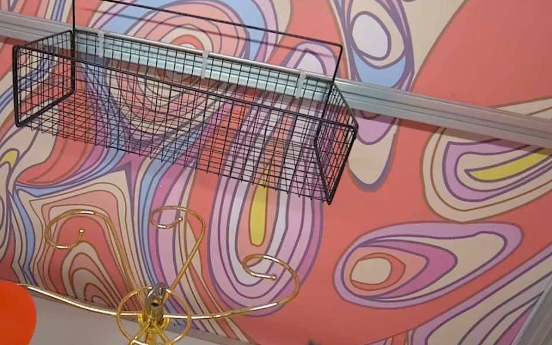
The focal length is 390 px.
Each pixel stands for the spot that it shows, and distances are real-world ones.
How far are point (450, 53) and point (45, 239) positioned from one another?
71.5 cm

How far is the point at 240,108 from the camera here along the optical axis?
1.976ft

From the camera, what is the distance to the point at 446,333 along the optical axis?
2.487 ft

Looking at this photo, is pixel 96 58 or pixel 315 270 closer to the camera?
pixel 96 58

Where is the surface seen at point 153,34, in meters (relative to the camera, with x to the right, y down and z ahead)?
(-0.186, -0.193, 0.554)

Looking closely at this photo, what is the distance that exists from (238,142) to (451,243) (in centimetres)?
36.9

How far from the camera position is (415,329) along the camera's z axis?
2.482 feet

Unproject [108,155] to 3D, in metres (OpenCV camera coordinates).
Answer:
(-0.284, -0.026, 0.618)

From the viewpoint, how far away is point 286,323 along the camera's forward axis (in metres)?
0.747

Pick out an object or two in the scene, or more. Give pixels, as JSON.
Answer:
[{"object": "gold wire wine glass rack", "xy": [151, 321]}]

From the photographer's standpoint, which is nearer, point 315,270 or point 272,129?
point 272,129

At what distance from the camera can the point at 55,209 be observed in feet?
2.121

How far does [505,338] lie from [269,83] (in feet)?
1.885

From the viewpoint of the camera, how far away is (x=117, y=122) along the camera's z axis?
59.8cm

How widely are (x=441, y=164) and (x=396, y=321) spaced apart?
27.6 centimetres

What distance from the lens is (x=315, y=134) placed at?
0.572 meters

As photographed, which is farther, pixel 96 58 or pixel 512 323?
pixel 512 323

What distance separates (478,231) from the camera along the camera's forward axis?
0.689 meters
